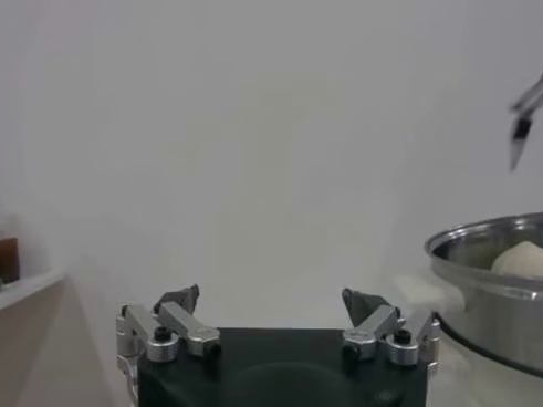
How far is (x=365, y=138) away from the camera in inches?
26.36

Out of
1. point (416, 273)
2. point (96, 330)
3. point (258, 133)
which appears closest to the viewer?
point (416, 273)

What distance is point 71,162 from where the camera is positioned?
0.681 meters

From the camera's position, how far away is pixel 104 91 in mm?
665

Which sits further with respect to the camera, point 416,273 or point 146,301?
point 146,301

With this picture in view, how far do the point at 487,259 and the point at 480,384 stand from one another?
0.574ft

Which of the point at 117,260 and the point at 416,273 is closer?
the point at 416,273

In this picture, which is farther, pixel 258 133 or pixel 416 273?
pixel 258 133

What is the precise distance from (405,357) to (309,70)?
594 millimetres

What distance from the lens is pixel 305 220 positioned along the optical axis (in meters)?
0.689

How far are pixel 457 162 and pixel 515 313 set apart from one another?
0.452m

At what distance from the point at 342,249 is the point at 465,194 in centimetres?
24.5

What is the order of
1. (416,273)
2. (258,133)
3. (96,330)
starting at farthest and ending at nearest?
1. (96,330)
2. (258,133)
3. (416,273)

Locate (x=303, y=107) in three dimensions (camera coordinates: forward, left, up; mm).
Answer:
(665, -58, 173)

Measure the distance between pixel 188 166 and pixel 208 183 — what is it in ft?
0.159

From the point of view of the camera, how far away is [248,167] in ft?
2.225

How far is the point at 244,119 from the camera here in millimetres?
668

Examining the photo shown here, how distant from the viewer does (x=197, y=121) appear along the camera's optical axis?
66.9cm

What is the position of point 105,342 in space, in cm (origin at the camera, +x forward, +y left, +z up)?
(72.7, 34.0, -28.4)

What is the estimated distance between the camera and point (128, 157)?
679 mm

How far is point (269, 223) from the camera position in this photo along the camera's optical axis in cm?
69.0

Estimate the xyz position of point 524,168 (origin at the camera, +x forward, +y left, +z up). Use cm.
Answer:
(67.1, -45.8, 6.3)

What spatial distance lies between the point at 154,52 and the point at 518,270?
0.650 m
